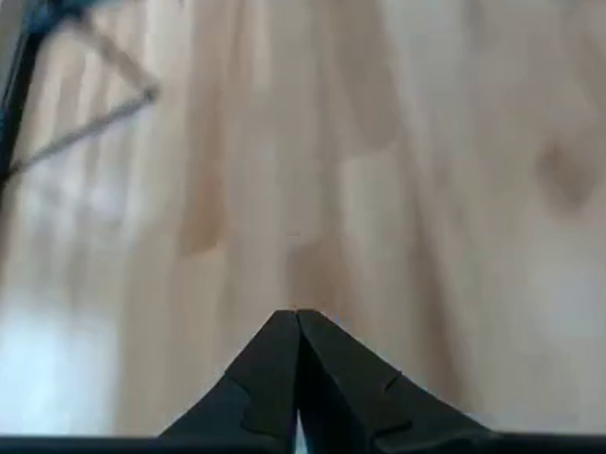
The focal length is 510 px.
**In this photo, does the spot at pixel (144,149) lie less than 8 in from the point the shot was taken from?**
no

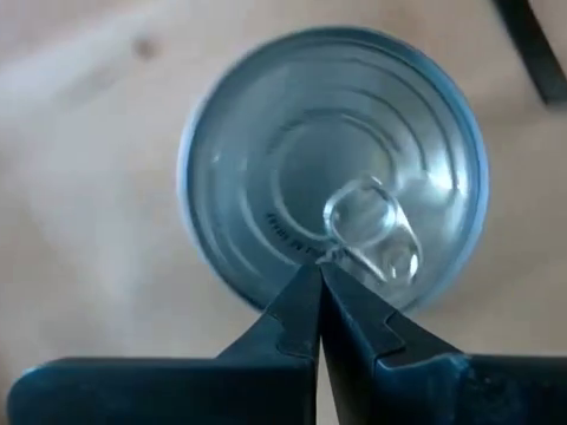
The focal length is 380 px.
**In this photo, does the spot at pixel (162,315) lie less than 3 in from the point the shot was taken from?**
no

